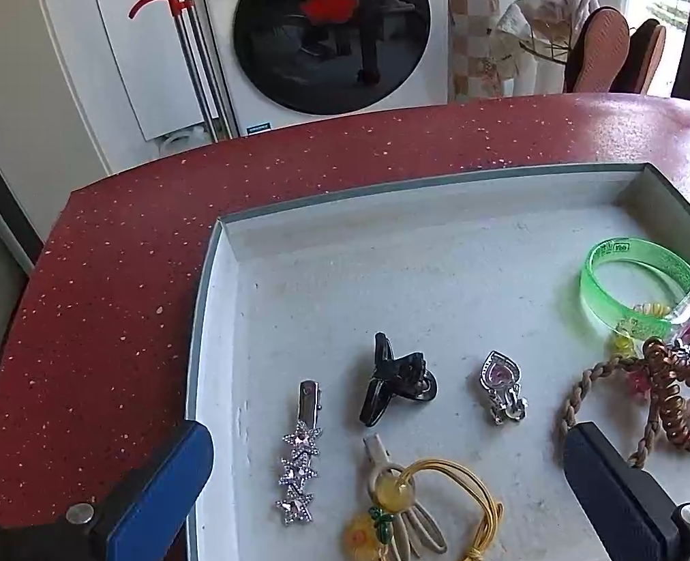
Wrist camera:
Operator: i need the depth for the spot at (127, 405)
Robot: 20.0 cm.
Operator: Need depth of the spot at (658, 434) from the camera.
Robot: 14.1 cm.
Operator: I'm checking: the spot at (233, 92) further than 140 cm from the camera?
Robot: No.
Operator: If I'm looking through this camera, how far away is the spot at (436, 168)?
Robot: 30.1 cm.
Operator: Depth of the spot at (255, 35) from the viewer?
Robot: 88.8 cm.
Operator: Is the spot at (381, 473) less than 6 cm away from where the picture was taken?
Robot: No.
